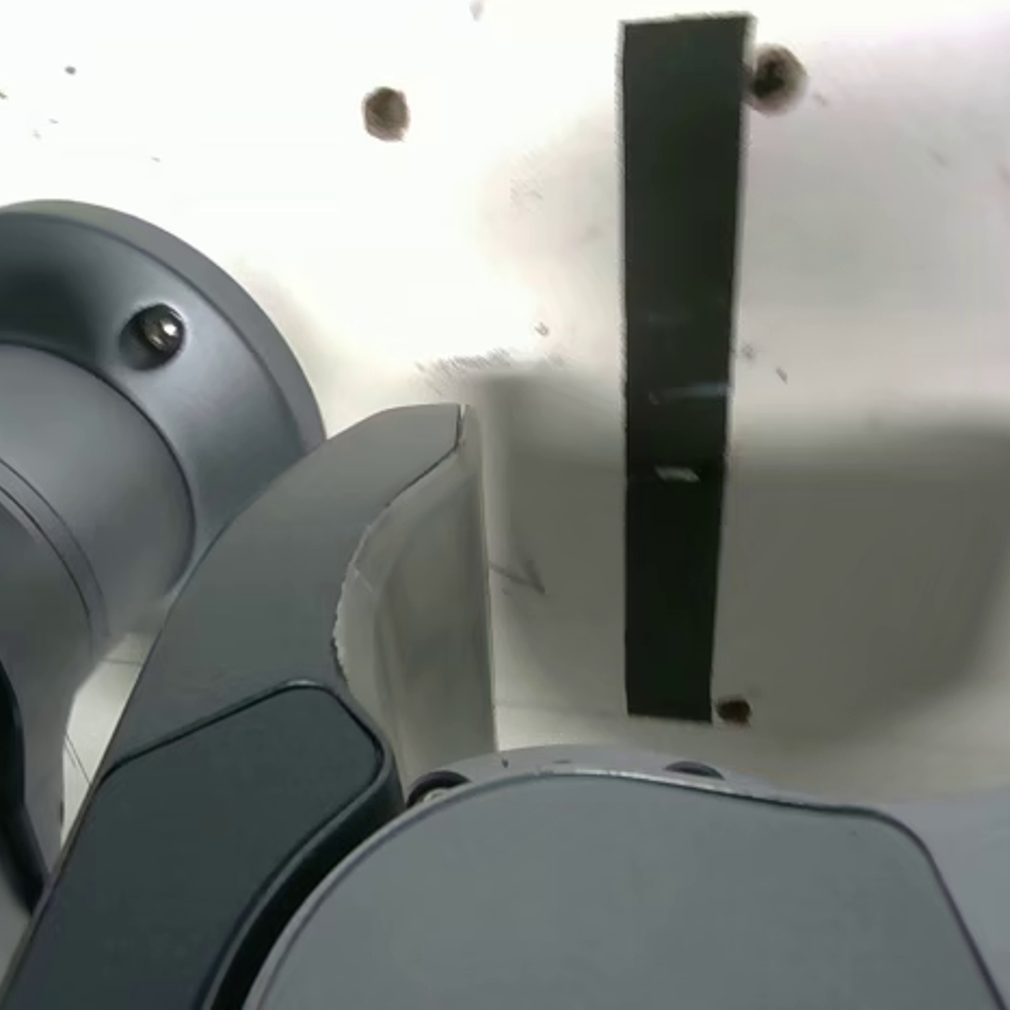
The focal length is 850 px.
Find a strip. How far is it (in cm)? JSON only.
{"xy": [680, 360], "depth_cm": 15.8}
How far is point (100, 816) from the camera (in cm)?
6.7
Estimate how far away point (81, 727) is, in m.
0.260
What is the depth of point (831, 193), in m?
0.138
